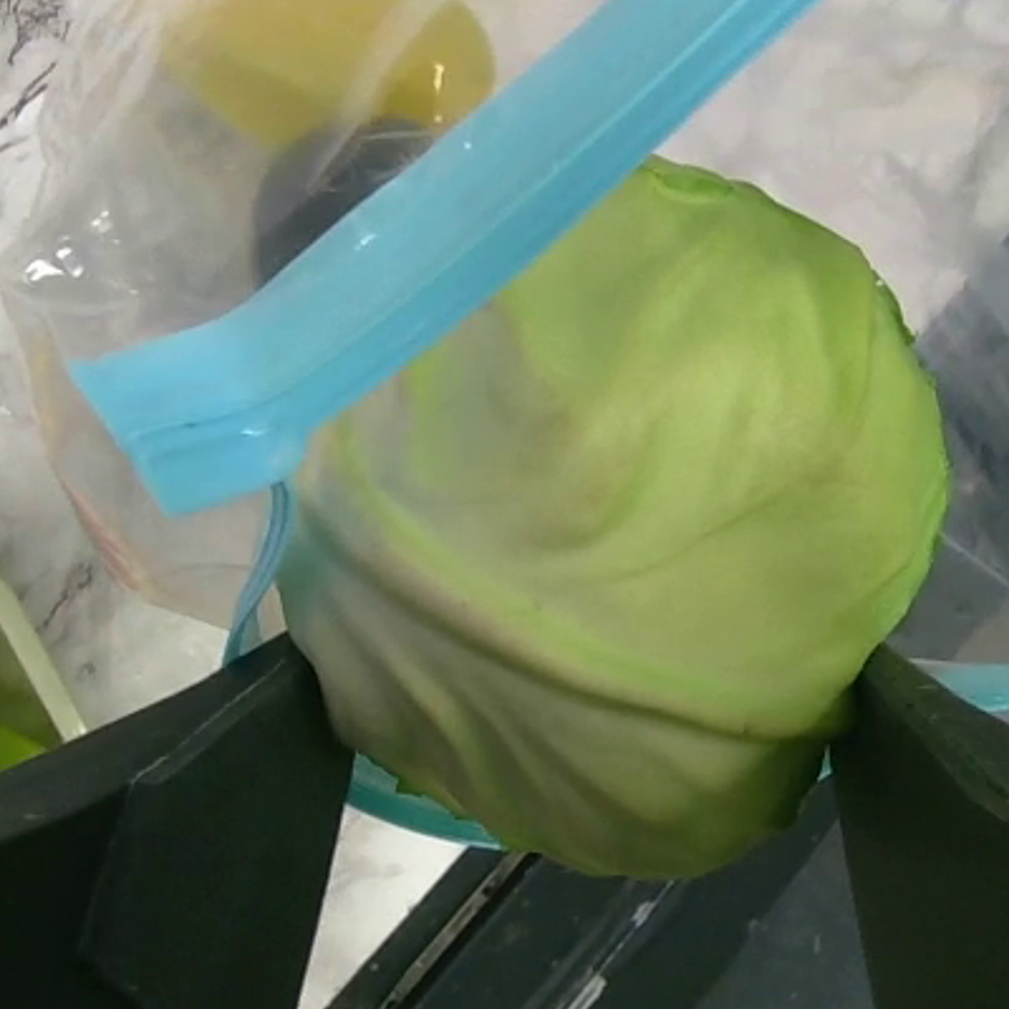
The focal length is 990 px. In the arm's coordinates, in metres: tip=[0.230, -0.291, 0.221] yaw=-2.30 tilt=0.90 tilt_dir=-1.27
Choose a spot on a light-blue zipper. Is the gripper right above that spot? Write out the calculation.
Light-blue zipper: pixel (447, 198)
Spot straight below the gripper: (587, 648)
Gap right in the picture ~ -0.040 m
Gap up in the picture ~ 0.055 m
Picture right, in the arm's axes = (cos(yaw), sin(yaw)) = (cos(-2.30), sin(-2.30)) = (-0.666, -0.746)
Picture up, in the arm's axes = (-sin(yaw), cos(yaw)) = (0.746, -0.666)
Move = gap right * picture right + gap up * picture up = -0.040 * (-0.666, -0.746) + 0.055 * (0.746, -0.666) = (0.068, -0.007) m
Target = tip + move = (0.230, -0.291) + (0.068, -0.007) = (0.298, -0.298) m
Length of the move = sqrt(0.068**2 + (-0.007)**2) = 0.068 m
Lined up (within 0.02 m)? 0.068 >= 0.02, so no
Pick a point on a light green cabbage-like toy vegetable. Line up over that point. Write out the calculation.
Light green cabbage-like toy vegetable: pixel (624, 551)
Spot straight below the gripper: (587, 648)
Gap right in the picture ~ -0.018 m, ignoring height (the point only appears right of the landing spot because of the viewpoint)
Gap up in the picture ~ 0.022 m
Picture right, in the arm's axes = (cos(yaw), sin(yaw)) = (cos(-2.30), sin(-2.30)) = (-0.666, -0.746)
Picture up, in the arm's axes = (-sin(yaw), cos(yaw)) = (0.746, -0.666)
Move = gap right * picture right + gap up * picture up = -0.018 * (-0.666, -0.746) + 0.022 * (0.746, -0.666) = (0.028, -0.001) m
Target = tip + move = (0.230, -0.291) + (0.028, -0.001) = (0.258, -0.292) m
Length of the move = sqrt(0.028**2 + (-0.001)**2) = 0.028 m
Lined up before moving (within 0.02 m)? 0.028 >= 0.02, so no
